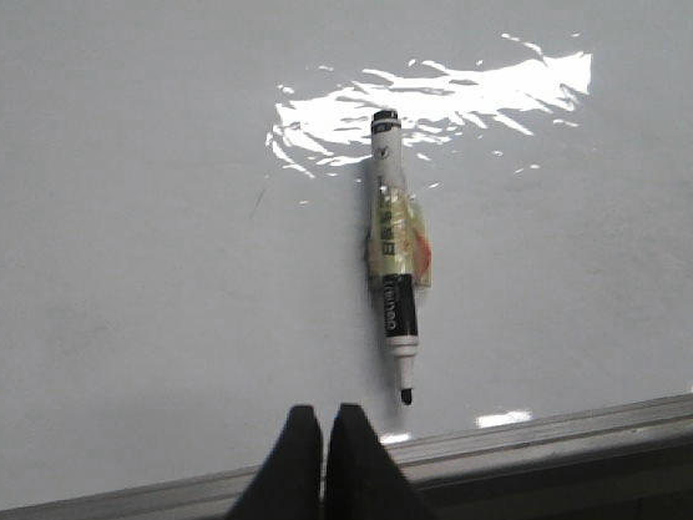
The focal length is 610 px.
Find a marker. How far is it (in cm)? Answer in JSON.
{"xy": [391, 233], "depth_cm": 27.7}
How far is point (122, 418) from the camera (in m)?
0.27
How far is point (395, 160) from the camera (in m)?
0.28
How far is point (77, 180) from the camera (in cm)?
30.1
